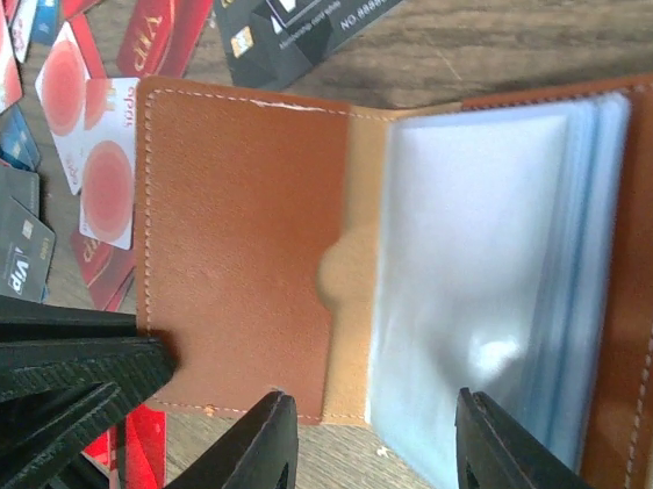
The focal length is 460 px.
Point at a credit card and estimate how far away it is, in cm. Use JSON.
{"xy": [106, 215], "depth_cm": 24.2}
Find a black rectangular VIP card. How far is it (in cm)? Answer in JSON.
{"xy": [281, 23], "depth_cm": 16.8}
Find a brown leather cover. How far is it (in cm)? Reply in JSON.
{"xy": [245, 206], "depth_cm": 13.0}
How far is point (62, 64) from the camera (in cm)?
26.2
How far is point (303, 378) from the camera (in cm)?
14.3
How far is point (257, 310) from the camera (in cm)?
13.6
